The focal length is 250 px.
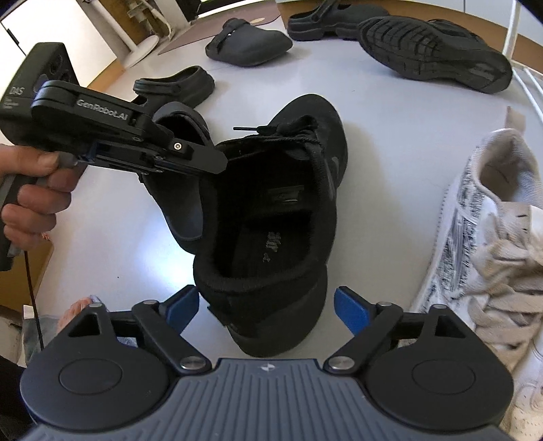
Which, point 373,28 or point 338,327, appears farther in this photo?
point 373,28

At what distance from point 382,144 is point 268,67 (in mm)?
332

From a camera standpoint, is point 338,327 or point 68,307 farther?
point 68,307

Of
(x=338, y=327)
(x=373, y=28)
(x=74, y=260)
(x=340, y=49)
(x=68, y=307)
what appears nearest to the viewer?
(x=338, y=327)

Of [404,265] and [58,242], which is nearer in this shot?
[404,265]

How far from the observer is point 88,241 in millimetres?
387

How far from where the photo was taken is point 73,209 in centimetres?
46.7

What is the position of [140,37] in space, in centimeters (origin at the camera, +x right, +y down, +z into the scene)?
(-75.3, -112.1, 101.6)

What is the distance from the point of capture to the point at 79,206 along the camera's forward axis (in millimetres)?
457

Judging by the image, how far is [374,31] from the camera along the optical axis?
11.20 inches

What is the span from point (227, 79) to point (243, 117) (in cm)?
17.5

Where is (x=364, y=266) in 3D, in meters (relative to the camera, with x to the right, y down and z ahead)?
(0.095, 0.037, 0.231)

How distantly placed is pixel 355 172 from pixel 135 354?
28.6 centimetres

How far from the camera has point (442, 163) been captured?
251 mm

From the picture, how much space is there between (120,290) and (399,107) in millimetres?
493

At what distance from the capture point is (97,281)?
0.333 metres

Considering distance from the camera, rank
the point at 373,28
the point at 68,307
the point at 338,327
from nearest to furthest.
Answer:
1. the point at 338,327
2. the point at 373,28
3. the point at 68,307

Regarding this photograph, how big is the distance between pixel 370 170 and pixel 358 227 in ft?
0.259

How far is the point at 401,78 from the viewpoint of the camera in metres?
0.342

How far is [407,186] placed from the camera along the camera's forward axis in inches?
9.95

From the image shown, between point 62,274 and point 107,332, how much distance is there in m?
0.487

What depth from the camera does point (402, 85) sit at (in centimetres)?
33.2

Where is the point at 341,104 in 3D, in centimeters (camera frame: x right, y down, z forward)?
(11.5, -19.2, 34.5)
